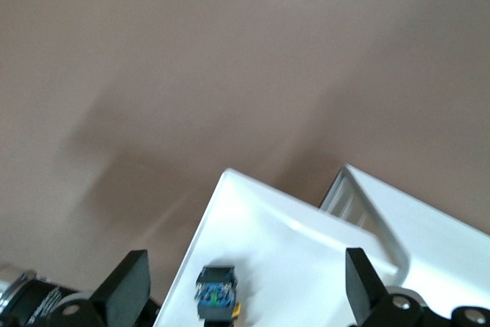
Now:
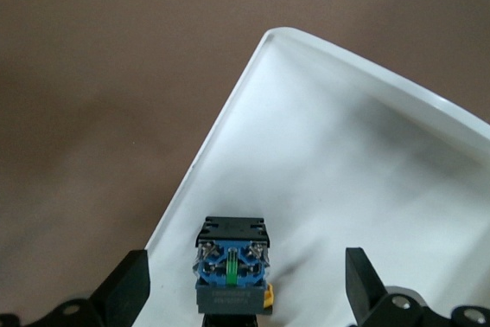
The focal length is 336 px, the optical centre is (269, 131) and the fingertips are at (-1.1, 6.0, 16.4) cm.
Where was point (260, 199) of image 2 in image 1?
[232, 256]
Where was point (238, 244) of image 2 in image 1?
[216, 284]
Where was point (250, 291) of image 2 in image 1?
[224, 309]
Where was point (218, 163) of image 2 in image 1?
[206, 238]
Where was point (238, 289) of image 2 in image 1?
[217, 307]
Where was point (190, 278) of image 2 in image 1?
[194, 301]
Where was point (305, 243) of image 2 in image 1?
[260, 279]
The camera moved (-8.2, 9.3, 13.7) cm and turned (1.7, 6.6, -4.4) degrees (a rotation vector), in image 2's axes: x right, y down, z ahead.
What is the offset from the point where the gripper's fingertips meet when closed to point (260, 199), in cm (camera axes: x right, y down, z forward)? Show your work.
Match in image 1: (232, 256)
Lens distortion: small
Corrected for the turn = (232, 256) rotated by (-1.7, -6.6, 4.4) degrees = (181, 265)
Shift in x = 181 - 260 = -79 px
Pixels from centre = 181 - 269 = -88 px
Depth = (focal length * move right - pixels from centre * move ahead) / shift = (336 * (-8.2) - (-88) * 13.7) / (-79) = (-2755.2 - (-1205.6)) / (-79) = -1549.6 / (-79) = 19.6 cm
Right of the camera = (x - centre x) * depth / focal length = (260 - 269) * 19.6 / 336 = -0.5 cm
Down from the camera = (y - centre y) * depth / focal length = (199 - 131) * 19.6 / 336 = 4.0 cm
Offset = (right, down, depth) - fingertips = (-0.5, 4.0, 19.6) - (-1.1, 6.0, 16.4) = (0.6, -2.0, 3.2) cm
If I closed now, would that point be between the fingertips? no
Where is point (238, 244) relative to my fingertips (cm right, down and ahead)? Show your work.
Match in image 1: (216, 284)
Lens distortion: small
Corrected for the turn = (216, 284) rotated by (-1.7, -6.6, 4.4) degrees = (162, 294)
Shift in x = 162 - 238 = -76 px
Pixels from centre = 162 - 269 = -107 px
Depth = (focal length * move right - pixels from centre * move ahead) / shift = (336 * (-8.2) - (-107) * 13.7) / (-76) = (-2755.2 - (-1465.9)) / (-76) = -1289.3 / (-76) = 17.0 cm
Right of the camera = (x - centre x) * depth / focal length = (238 - 269) * 17.0 / 336 = -1.6 cm
Down from the camera = (y - centre y) * depth / focal length = (244 - 131) * 17.0 / 336 = 5.7 cm
Offset = (right, down, depth) - fingertips = (-1.6, 5.7, 17.0) - (-1.1, 6.0, 16.4) = (-0.5, -0.3, 0.6) cm
If I closed now, would that point be between the fingertips? maybe
